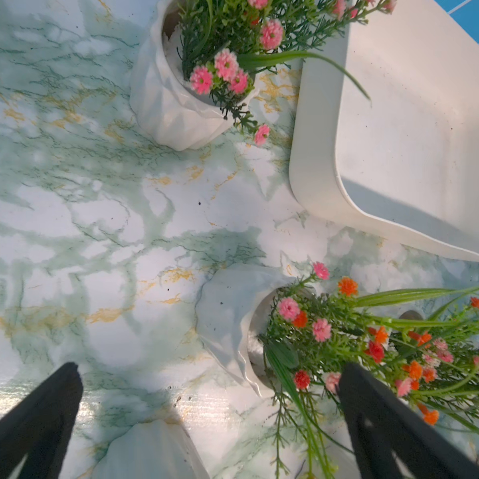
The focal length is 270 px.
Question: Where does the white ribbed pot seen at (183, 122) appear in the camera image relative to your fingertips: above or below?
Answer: above

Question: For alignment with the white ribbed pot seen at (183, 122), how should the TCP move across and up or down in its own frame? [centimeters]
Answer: left 1.6 centimetres; up 6.2 centimetres

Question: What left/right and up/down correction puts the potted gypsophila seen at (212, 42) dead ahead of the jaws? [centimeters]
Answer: right 0.4 centimetres; up 10.6 centimetres

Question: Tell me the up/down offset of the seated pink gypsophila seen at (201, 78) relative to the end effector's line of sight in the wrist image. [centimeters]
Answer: up 8.9 centimetres

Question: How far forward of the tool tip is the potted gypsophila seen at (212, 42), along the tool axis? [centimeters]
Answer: 11.2 centimetres

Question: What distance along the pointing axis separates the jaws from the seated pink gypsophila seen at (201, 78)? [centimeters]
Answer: 7.2 centimetres

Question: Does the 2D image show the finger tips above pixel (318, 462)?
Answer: yes

